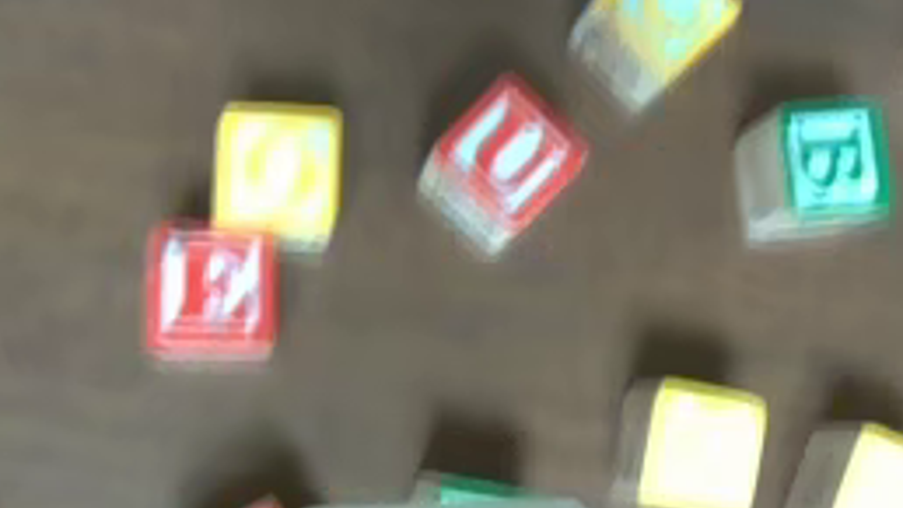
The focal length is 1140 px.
Can you estimate how wide the yellow cube at column 274, row 138 actually is (centimetres)? Tell me briefly. 3.0 cm or so.
